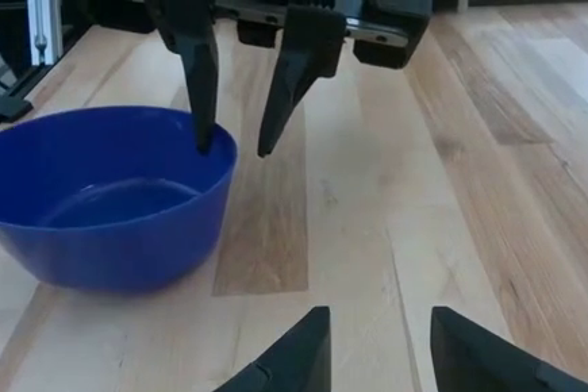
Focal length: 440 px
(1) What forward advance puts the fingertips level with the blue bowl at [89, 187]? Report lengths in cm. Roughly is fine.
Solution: 15cm.
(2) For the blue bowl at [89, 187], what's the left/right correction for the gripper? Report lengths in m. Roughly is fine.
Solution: Left by 0.15m.
